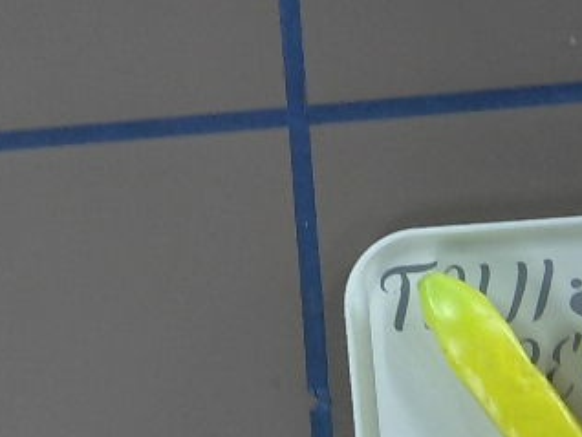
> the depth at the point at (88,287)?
About 0.381 m.
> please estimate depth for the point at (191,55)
About 0.376 m.
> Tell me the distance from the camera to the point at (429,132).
About 0.382 m.
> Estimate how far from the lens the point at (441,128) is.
About 0.382 m.
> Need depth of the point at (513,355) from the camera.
About 0.353 m.
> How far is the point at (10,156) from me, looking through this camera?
About 0.376 m.
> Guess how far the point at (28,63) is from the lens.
About 0.373 m.
